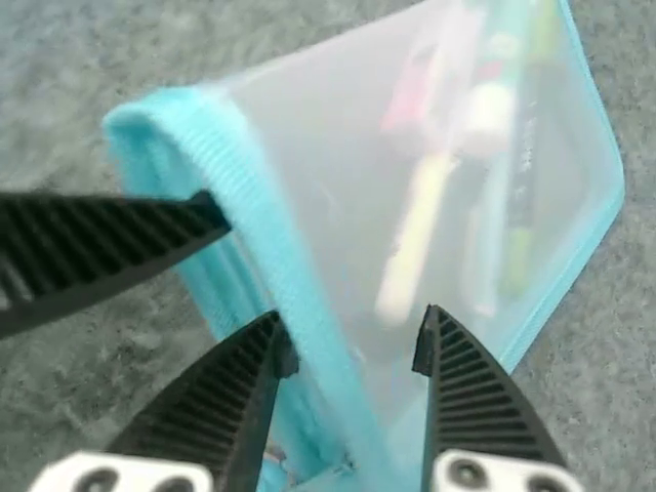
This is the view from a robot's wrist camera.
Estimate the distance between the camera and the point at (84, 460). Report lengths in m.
around 0.073 metres
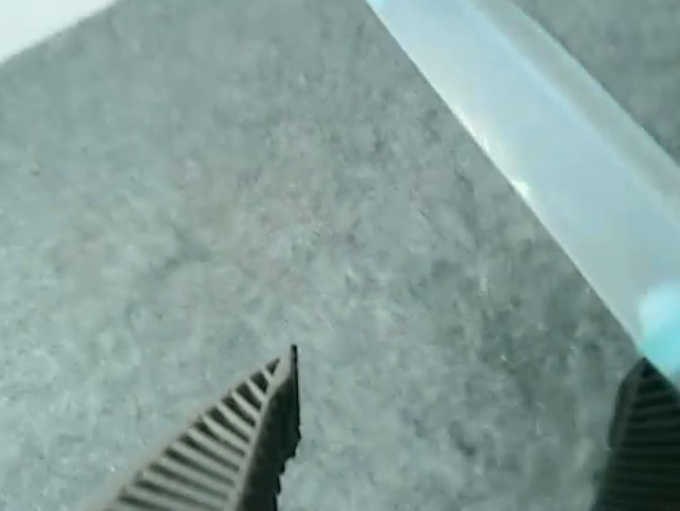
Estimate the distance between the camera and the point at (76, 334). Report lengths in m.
around 0.349 metres
